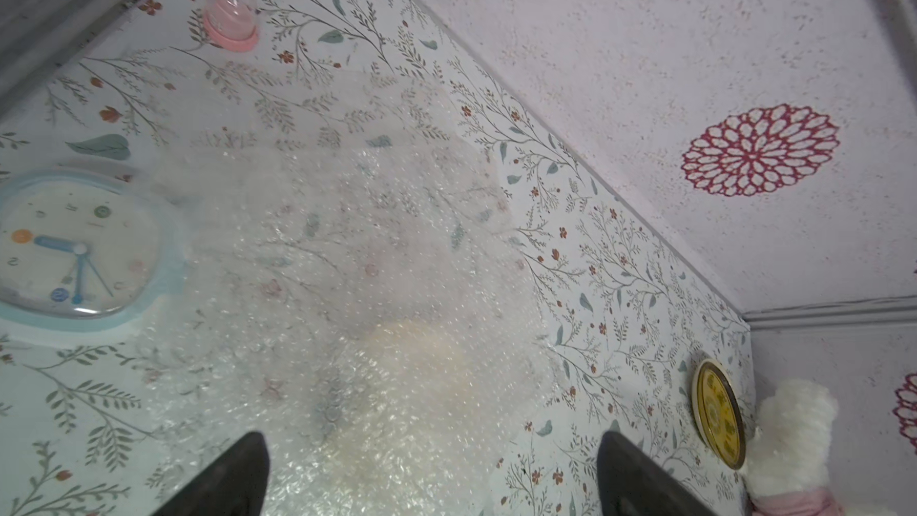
Question: How should the TCP move, along its own three axes, to reach the pink hourglass at [231, 8]? Measure in meters.
Answer: Move 0.18 metres to the left, 0.13 metres up and 0.31 metres forward.

Question: The gripper tips — how far from the clock at [70, 253]? Measure in meters.
Answer: About 0.25 metres.

